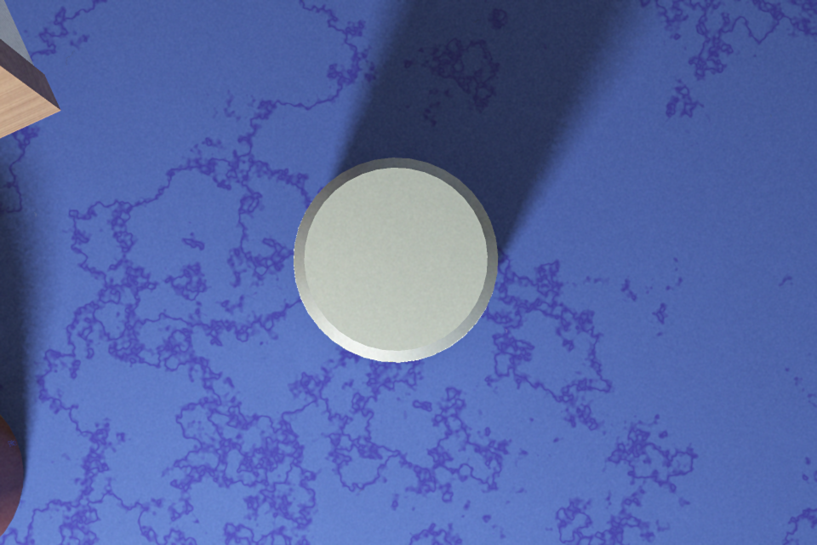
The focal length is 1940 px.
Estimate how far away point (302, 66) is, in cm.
81.0
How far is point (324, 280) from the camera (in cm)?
69.7
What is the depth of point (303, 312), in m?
0.807
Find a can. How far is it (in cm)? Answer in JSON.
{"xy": [396, 260], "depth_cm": 69.8}
